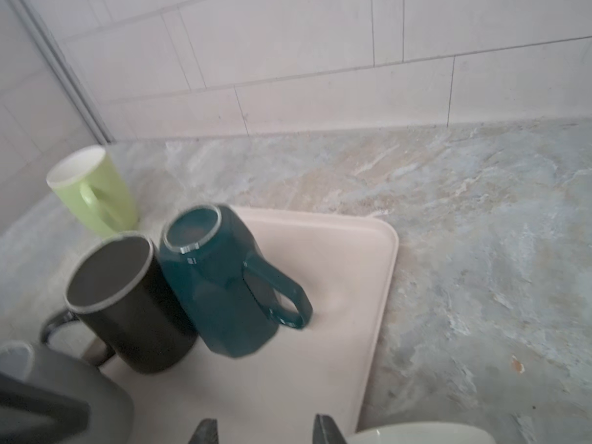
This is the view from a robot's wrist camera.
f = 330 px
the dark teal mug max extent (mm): 128
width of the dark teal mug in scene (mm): 72
